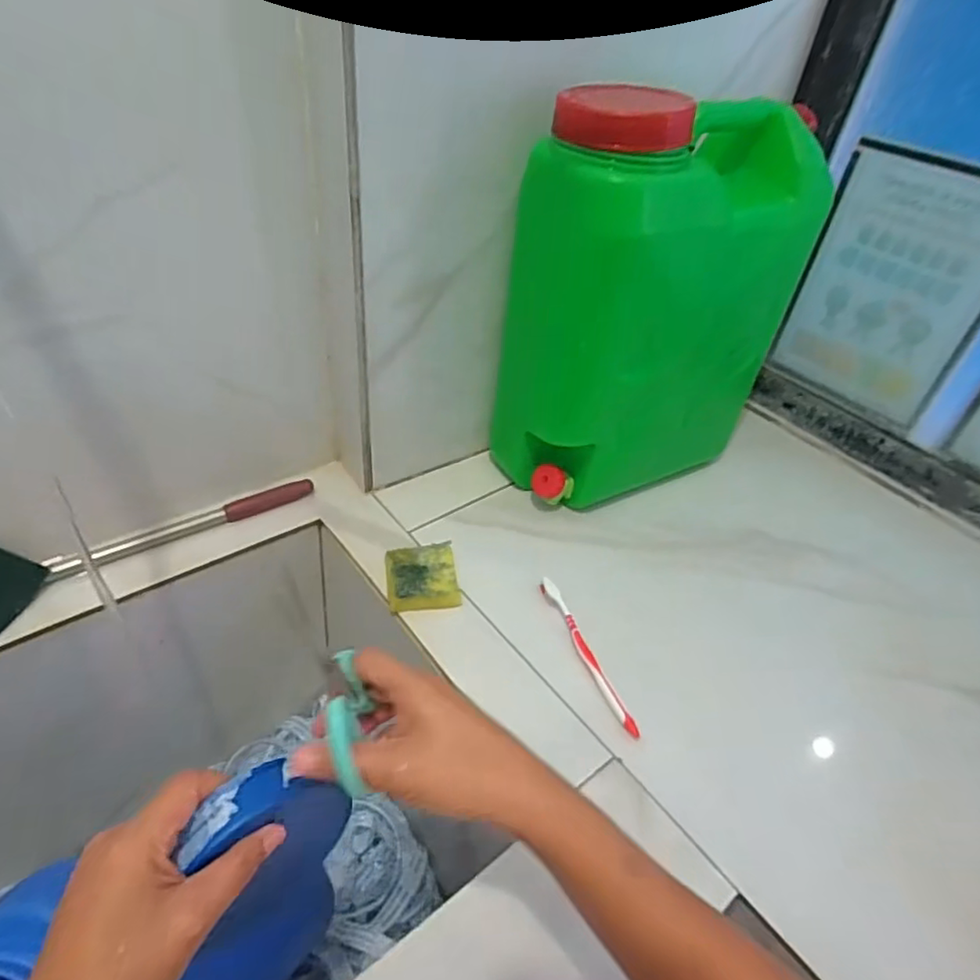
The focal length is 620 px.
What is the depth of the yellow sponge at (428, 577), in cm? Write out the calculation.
Edges: (386, 584), (457, 574)
Actual size across the line of sight: about 7.5 cm
Size in the image = sqrt((457 - 386)^2 + (584 - 574)^2) = 72 px
Depth = focal length * actual size / size in the image = 620 * 7.5 / 72 = 64.6 cm
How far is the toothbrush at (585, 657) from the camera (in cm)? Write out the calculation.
Edges: (542, 578), (637, 740)
Actual size across the line of sight: about 18.4 cm
Size in the image = sqrt((637 - 542)^2 + (740 - 578)^2) = 188 px
Depth = focal length * actual size / size in the image = 620 * 18.4 / 188 = 60.7 cm
